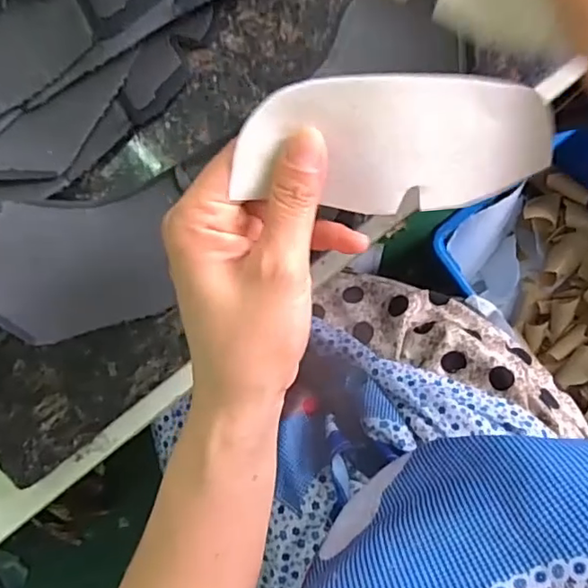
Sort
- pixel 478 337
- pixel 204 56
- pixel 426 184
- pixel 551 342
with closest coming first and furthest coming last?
1. pixel 426 184
2. pixel 204 56
3. pixel 478 337
4. pixel 551 342

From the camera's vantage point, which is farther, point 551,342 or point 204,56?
point 551,342

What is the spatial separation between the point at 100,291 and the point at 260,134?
14.7 centimetres

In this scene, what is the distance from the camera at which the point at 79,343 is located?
0.355m

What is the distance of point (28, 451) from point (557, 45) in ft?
1.189

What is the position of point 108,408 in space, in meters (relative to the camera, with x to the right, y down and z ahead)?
(-0.108, 0.070, 0.354)

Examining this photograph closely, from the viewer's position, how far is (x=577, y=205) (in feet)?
2.548

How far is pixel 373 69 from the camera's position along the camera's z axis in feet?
1.100

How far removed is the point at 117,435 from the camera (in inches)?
15.00

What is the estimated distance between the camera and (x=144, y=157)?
350mm

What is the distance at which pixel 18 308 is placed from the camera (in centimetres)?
30.7

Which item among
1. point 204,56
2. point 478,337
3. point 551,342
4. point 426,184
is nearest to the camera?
point 426,184

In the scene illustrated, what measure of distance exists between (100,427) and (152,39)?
22.7cm

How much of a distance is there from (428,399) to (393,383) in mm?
30

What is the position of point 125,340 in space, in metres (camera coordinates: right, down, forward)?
(-0.098, 0.030, 0.356)

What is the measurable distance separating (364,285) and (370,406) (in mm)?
147

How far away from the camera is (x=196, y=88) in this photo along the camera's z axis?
0.348 meters

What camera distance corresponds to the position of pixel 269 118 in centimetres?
23.6

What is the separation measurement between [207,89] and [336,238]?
14.5 cm

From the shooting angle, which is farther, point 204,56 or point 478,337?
point 478,337

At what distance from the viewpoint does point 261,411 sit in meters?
0.255

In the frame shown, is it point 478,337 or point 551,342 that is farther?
point 551,342

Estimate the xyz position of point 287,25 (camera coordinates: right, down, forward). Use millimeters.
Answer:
(0, -155, 343)
